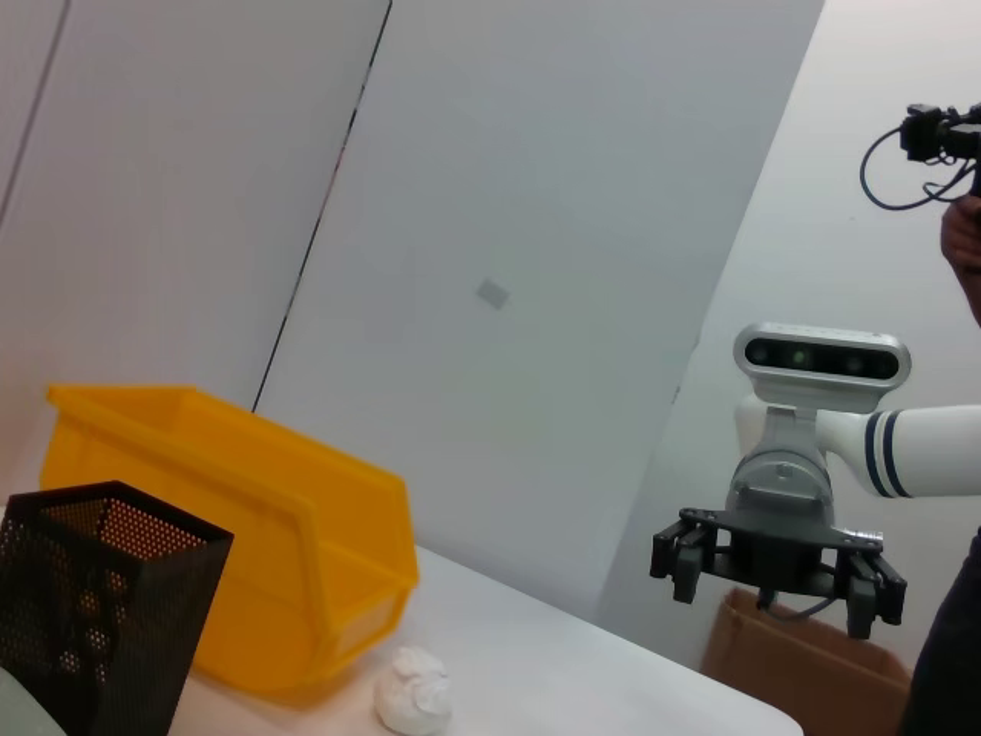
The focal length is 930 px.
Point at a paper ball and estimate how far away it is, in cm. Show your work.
Location: (413, 690)
Edge pixels: (376, 691), (449, 691)
Size in the image = 449 - 376 = 73 px
Actual size: about 4.3 cm
Depth = focal length * actual size / size in the image = 930 * 4.3 / 73 = 54.8 cm
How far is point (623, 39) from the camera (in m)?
0.884
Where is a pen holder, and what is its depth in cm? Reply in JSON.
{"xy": [100, 614], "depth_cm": 38.0}
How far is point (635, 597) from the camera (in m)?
2.590
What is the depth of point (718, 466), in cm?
243.8
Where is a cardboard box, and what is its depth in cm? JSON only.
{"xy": [811, 666], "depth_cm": 225.7}
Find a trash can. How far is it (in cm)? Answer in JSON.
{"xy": [150, 621], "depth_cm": 39.6}
